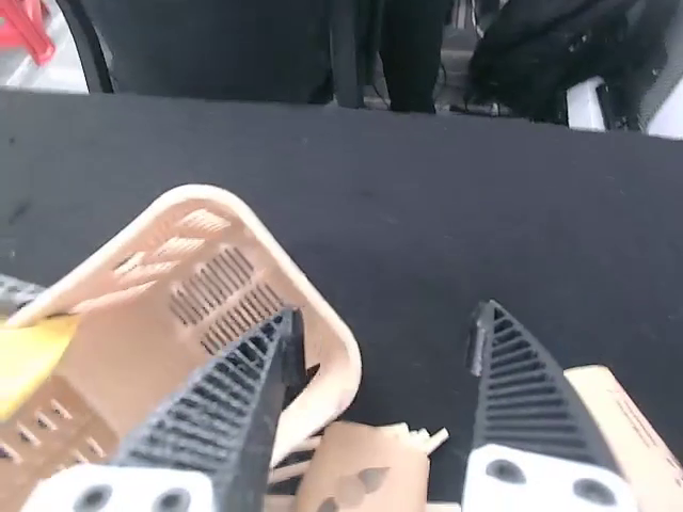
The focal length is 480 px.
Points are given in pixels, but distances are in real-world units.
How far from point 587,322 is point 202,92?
0.49 m

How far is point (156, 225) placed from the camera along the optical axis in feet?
0.54

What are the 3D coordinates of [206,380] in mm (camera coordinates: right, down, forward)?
(-27, 28, 102)

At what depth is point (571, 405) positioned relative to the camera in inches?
3.54

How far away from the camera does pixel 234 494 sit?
0.08m

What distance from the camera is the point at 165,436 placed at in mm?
87

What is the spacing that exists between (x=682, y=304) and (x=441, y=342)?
0.487 feet

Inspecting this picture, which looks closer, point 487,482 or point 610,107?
point 487,482

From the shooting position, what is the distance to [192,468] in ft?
0.27

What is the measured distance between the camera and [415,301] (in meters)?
0.30

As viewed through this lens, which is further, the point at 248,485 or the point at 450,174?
the point at 450,174

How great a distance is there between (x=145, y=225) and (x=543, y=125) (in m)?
0.31

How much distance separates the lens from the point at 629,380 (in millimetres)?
276

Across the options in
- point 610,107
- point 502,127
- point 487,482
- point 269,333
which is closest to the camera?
point 487,482

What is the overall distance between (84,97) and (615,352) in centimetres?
43.7

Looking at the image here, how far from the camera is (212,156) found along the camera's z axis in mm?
370

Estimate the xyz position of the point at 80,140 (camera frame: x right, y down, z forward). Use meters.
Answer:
(-0.203, -0.087, 0.388)

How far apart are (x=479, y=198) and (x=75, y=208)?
0.29 m

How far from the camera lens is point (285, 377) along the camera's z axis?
0.398 feet

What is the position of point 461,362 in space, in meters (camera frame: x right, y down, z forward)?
(0.074, 0.067, 0.285)

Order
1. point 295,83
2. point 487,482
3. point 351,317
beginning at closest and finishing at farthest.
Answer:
1. point 487,482
2. point 351,317
3. point 295,83

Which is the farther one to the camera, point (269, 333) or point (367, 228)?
point (367, 228)

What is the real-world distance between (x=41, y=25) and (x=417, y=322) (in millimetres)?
1453
